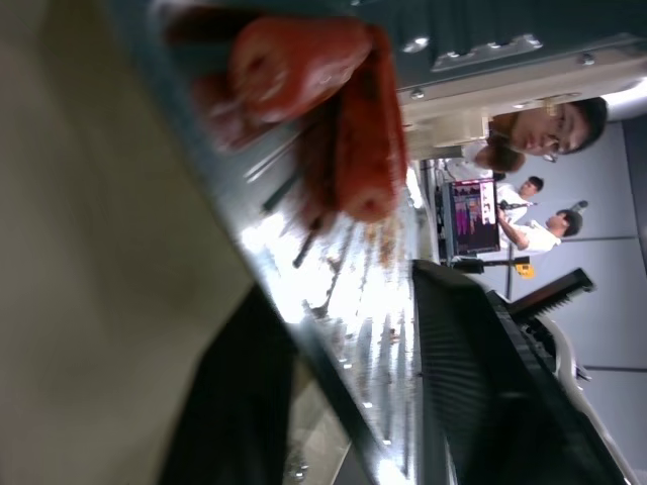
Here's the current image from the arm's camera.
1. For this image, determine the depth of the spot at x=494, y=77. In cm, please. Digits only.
25.8
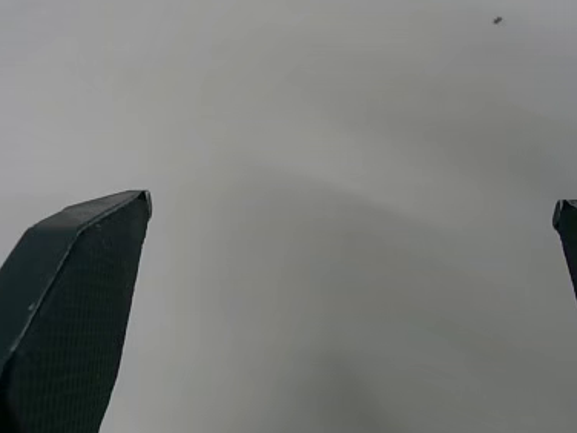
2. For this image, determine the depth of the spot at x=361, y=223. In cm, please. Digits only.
15.1
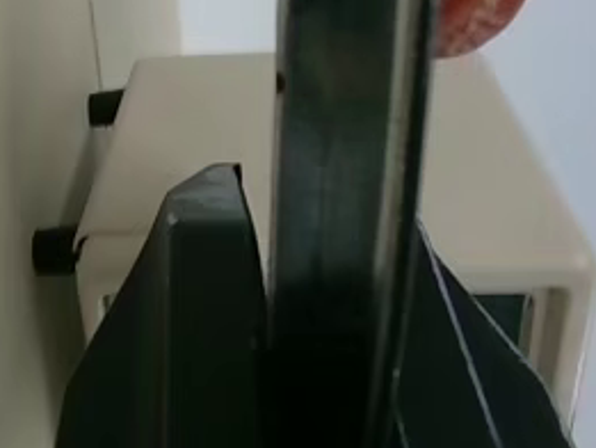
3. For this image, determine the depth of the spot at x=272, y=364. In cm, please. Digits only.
6.3
